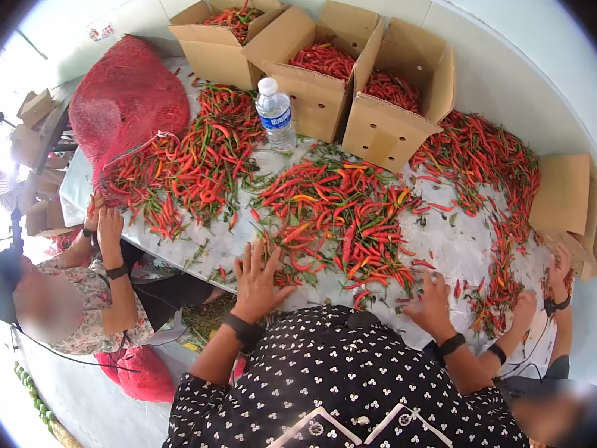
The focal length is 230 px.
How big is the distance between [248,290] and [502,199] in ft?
2.60

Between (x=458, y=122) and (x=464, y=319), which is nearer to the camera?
(x=464, y=319)

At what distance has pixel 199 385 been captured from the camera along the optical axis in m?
0.27

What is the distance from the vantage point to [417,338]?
1.473 feet

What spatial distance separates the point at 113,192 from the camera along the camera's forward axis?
0.52 m

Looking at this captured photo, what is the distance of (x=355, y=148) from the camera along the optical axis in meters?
0.49

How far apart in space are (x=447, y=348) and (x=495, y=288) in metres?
0.32

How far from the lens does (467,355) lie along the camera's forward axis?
29.6cm

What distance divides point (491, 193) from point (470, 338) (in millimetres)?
438

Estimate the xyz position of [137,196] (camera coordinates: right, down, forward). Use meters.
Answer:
(-0.446, -0.083, 0.519)

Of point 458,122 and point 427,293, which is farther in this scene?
point 458,122

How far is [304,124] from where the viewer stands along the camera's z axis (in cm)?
50.3

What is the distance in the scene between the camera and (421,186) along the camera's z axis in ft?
1.72

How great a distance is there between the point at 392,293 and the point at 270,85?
19.09 inches

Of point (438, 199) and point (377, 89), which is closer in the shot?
point (377, 89)

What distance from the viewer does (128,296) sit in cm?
45.3

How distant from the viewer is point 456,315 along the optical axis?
453 millimetres

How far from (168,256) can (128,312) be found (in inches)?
8.16

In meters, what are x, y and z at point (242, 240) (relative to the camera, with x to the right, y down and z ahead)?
(-0.121, 0.035, 0.491)

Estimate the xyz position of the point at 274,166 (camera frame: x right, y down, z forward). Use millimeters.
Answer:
(-56, -137, 531)

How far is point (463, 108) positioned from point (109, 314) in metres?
1.18
